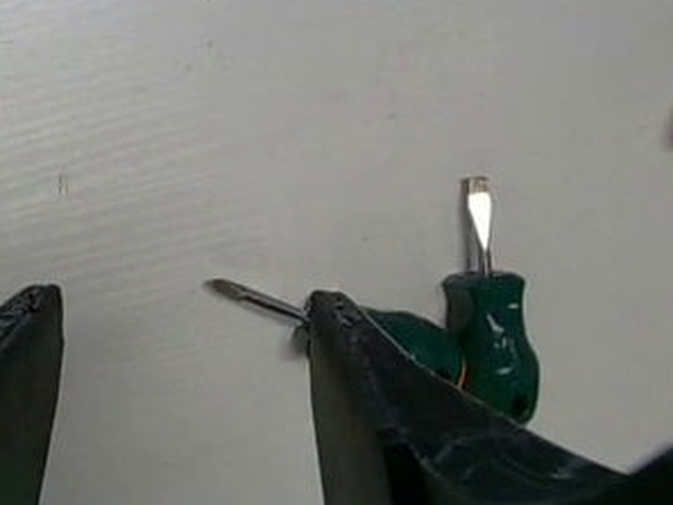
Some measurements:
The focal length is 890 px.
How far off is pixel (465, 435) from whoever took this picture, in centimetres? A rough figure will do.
9cm
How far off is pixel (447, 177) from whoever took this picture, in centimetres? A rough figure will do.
35cm
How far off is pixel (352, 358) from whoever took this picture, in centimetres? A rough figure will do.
11cm
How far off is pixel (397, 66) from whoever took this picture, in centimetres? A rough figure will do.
33cm
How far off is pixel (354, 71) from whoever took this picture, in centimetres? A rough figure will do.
33cm
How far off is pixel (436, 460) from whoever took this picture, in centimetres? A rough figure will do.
8cm
